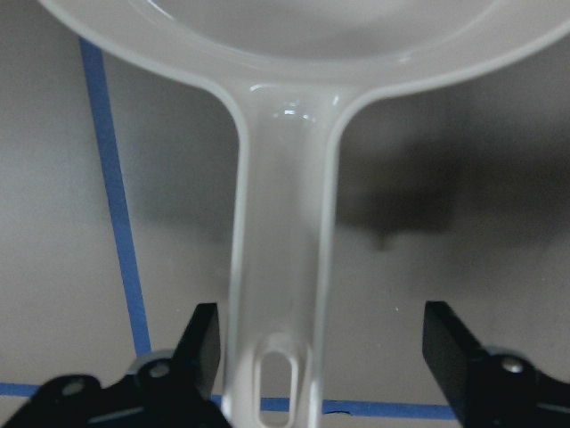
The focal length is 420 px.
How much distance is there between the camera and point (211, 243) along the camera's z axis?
210 mm

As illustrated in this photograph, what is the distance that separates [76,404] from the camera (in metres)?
0.09

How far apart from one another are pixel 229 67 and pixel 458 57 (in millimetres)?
93

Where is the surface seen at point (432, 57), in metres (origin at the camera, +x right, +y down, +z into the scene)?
(0.057, -0.064, 0.170)

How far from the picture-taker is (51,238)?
0.22 m

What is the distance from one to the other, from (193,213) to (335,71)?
94 millimetres

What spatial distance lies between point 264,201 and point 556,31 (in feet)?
0.43

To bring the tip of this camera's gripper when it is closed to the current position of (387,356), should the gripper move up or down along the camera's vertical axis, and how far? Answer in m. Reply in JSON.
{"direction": "down", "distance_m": 0.037}

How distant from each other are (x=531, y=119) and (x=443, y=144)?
3.8cm

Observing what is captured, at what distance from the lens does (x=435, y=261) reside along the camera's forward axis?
0.20m

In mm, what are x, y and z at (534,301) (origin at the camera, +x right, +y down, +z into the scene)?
(119, 44, 204)

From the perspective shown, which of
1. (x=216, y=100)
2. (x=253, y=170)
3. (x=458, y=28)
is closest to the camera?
(x=253, y=170)

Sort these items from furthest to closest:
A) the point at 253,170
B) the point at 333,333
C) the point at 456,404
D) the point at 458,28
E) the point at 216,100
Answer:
the point at 333,333 > the point at 216,100 > the point at 458,28 > the point at 253,170 > the point at 456,404

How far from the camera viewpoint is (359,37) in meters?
0.17

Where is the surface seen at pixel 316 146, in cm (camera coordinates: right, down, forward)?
(0.8, -2.3, 14.4)

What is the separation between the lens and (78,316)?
23.1 centimetres

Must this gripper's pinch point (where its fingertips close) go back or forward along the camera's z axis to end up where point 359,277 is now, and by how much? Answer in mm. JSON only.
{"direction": "forward", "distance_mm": 49}

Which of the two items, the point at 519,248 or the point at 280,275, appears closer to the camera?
the point at 280,275

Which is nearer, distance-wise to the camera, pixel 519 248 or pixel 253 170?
pixel 253 170

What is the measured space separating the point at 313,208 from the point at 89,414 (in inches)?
3.48

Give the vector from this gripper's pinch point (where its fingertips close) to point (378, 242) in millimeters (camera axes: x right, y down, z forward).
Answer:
(30, -24, 43)

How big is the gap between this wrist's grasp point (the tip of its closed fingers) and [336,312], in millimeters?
59

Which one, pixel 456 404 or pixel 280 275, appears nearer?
pixel 456 404

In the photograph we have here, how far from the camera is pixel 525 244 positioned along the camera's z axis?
7.70 inches

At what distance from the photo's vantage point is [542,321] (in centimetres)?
20.7

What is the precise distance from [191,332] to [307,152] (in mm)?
70

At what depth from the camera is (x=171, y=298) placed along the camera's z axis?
0.728 feet
